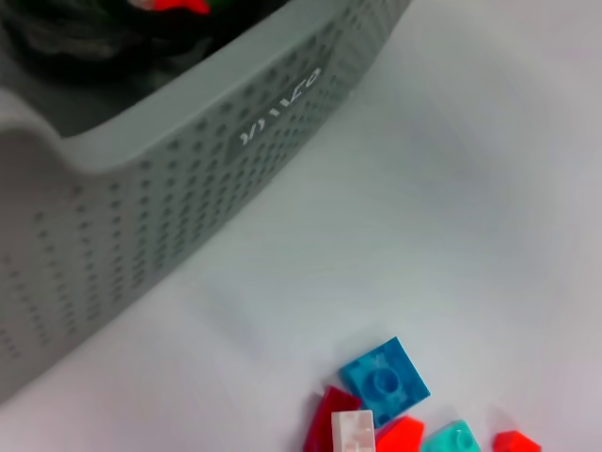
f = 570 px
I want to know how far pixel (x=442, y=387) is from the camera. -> 28.7 cm
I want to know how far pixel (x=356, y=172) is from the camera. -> 32.6 cm
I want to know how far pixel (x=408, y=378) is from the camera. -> 27.5 cm
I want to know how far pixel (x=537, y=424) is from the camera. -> 29.3 cm
